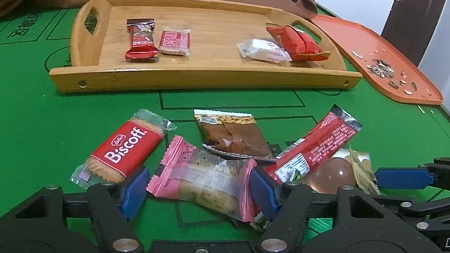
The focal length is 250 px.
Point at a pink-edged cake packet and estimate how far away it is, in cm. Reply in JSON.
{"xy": [188, 174], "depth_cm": 15.3}
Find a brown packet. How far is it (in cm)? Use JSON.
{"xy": [230, 134], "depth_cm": 19.1}
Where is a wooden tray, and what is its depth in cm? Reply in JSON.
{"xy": [218, 24], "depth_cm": 38.9}
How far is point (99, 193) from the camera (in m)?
0.091
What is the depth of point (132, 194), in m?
0.115
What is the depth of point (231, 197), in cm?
14.4
